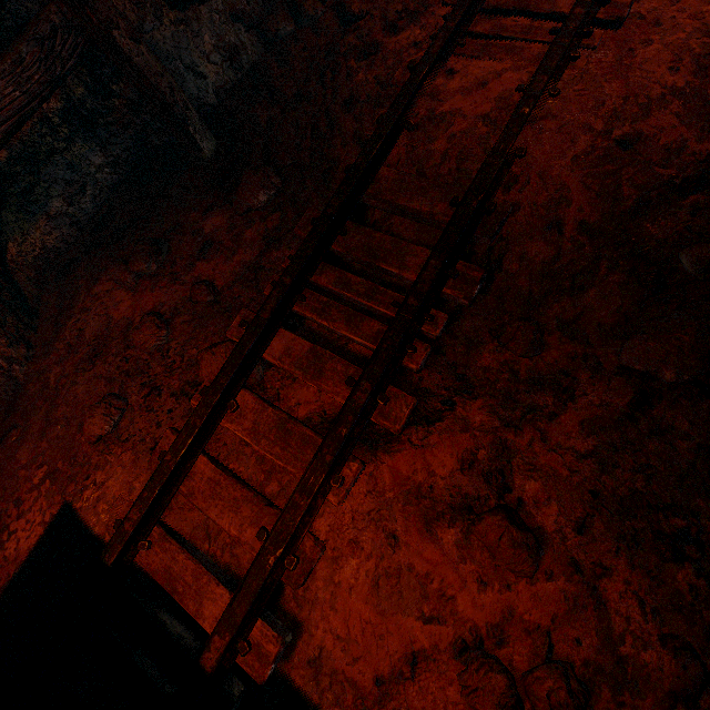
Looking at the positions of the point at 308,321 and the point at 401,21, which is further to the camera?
the point at 401,21

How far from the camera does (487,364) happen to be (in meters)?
1.88

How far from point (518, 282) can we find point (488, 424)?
32.4 inches

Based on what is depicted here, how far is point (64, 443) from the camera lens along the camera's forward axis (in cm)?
226

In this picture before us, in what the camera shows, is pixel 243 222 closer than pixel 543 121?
No

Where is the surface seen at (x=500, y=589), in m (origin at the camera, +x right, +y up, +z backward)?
(0.61, -0.98, -1.49)

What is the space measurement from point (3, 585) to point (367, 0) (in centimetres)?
475

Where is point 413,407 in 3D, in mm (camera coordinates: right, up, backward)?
(285, -258, -1737)

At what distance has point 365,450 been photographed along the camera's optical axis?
5.90ft

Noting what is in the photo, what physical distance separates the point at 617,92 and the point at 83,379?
3693mm

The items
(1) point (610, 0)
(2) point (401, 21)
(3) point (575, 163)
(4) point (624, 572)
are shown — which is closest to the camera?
(4) point (624, 572)

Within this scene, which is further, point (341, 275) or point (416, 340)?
point (341, 275)

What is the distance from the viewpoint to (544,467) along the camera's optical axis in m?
1.63

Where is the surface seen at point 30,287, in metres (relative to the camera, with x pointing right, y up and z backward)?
(-2.47, 0.51, -2.70)

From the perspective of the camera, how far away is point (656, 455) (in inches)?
62.6

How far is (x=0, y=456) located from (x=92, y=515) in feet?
3.19

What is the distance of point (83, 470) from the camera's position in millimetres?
2102

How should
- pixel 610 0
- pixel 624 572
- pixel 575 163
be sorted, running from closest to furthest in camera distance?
pixel 624 572 < pixel 575 163 < pixel 610 0

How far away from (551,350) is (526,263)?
504 mm

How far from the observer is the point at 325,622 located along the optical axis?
5.37ft

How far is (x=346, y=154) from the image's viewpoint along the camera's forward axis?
8.16 feet

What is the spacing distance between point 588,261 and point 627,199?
37cm

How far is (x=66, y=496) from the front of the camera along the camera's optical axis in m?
2.06
